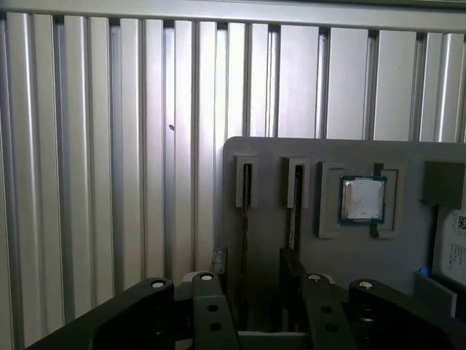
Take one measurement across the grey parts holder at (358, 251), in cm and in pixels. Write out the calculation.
Real size: about 17.6 cm
Edge pixels: (218, 232), (432, 238)
Apparent size = sqrt((432 - 218)^2 + (238 - 232)^2) = 214 px
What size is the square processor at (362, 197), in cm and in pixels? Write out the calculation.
Real size: about 3.6 cm
Edge pixels: (362, 177), (362, 224)
Apparent size = 224 - 177 = 47 px
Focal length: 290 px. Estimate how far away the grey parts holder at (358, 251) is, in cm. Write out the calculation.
Distance = focal length * real size / apparent size = 290 * 17.6 / 214 = 23.9 cm
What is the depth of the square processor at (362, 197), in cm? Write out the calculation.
Distance = focal length * real size / apparent size = 290 * 3.6 / 47 = 22.2 cm
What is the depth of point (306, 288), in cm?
10.4
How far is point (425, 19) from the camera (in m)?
0.224
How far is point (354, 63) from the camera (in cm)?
22.4
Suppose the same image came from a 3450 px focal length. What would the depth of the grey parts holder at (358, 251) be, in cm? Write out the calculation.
Distance = focal length * real size / apparent size = 3450 * 17.6 / 214 = 283.7 cm
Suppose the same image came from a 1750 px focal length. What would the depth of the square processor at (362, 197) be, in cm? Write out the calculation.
Distance = focal length * real size / apparent size = 1750 * 3.6 / 47 = 134.0 cm
